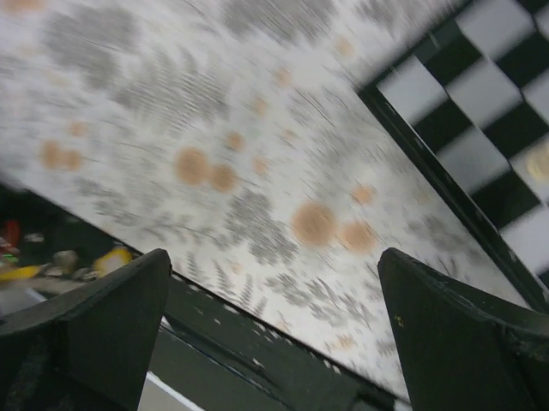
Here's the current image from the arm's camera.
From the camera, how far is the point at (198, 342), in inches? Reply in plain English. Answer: The estimated depth of the point at (198, 342) from the camera is 15.6 inches.
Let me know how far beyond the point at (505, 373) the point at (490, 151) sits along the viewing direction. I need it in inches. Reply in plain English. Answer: Measured from the camera, the point at (490, 151) sits behind the point at (505, 373) by 8.2 inches.
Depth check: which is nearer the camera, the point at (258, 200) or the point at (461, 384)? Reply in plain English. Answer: In this photo, of the point at (258, 200) and the point at (461, 384), the one closer to the camera is the point at (461, 384).
